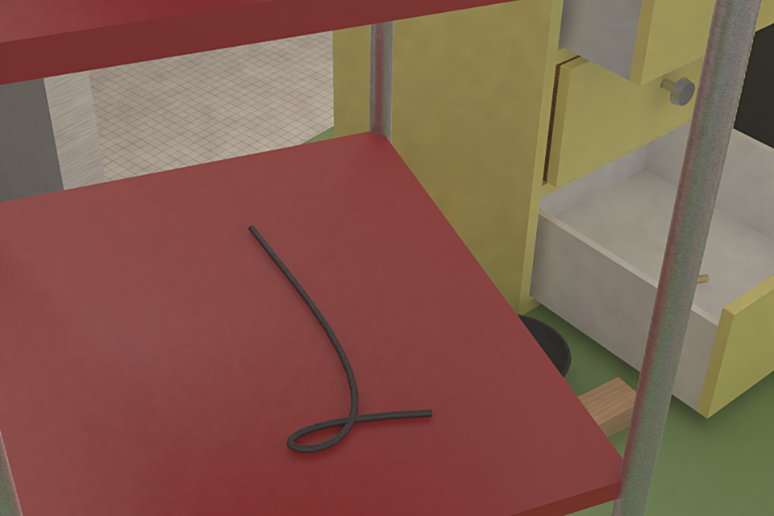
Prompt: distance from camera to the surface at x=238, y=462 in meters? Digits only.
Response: 0.617

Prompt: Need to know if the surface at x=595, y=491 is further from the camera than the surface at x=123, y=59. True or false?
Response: true

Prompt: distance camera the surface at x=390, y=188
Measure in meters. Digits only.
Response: 0.821

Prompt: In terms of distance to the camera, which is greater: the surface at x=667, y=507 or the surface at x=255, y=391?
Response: surface at x=667, y=507

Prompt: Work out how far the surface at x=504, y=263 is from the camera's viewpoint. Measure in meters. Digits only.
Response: 1.174

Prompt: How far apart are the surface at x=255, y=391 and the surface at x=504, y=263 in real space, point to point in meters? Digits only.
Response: 0.553

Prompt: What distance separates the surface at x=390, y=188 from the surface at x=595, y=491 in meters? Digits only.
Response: 0.292

